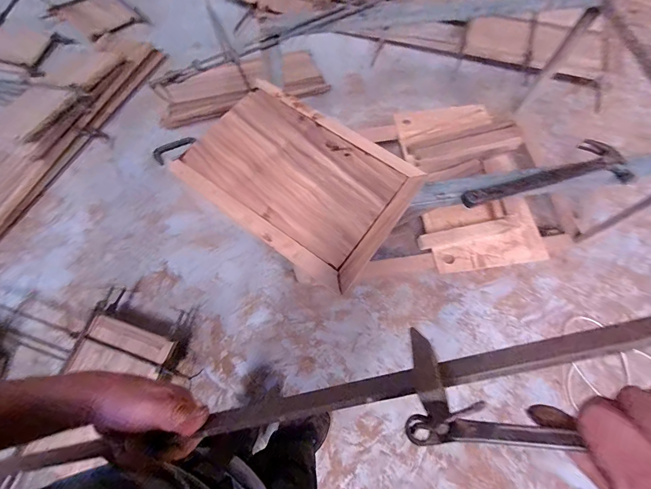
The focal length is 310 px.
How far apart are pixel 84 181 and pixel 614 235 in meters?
2.489

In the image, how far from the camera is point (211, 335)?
4.209ft

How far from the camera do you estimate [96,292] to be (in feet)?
4.414

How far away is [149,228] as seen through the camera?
1465 millimetres

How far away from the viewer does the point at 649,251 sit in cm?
135.4

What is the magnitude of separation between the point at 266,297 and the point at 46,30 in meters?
2.061

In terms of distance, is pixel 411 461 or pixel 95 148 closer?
pixel 411 461

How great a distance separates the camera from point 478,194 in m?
0.681

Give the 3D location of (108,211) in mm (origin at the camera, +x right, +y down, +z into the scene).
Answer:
(-1030, -157, 1476)

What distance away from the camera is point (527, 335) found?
49.74 inches

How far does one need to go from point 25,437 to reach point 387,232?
0.596 metres

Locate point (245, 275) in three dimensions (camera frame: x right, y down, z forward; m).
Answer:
(-0.356, 0.139, 1.386)

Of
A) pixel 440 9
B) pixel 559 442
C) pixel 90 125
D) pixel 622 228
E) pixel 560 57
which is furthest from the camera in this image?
pixel 440 9

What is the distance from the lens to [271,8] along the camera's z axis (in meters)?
1.933

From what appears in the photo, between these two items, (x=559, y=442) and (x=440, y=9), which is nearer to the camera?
(x=559, y=442)

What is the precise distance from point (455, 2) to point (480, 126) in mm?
868

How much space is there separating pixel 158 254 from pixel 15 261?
1.917ft

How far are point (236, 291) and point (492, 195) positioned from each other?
1054 mm

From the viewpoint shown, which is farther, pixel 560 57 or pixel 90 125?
pixel 90 125

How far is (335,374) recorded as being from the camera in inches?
48.95

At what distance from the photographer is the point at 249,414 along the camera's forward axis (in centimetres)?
112.4

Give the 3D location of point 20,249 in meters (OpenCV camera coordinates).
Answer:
(-1.340, 0.020, 1.367)

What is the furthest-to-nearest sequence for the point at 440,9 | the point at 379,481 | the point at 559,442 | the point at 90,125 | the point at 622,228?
1. the point at 440,9
2. the point at 90,125
3. the point at 622,228
4. the point at 379,481
5. the point at 559,442
